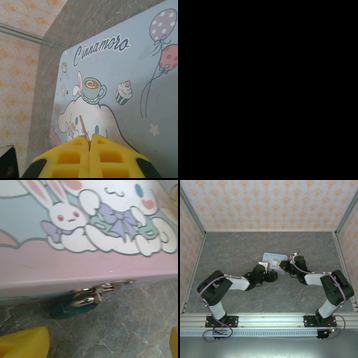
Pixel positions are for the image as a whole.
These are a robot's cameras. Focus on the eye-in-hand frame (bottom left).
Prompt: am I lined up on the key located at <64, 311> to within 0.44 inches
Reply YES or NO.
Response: NO.

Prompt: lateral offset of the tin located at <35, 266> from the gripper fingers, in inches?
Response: Left by 0.9 inches.

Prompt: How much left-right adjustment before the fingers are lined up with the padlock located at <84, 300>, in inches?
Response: Left by 0.5 inches.

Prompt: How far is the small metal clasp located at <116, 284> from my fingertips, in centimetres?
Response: Roughly 3.3 centimetres.

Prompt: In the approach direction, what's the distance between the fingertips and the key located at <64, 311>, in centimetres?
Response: Roughly 1.0 centimetres.

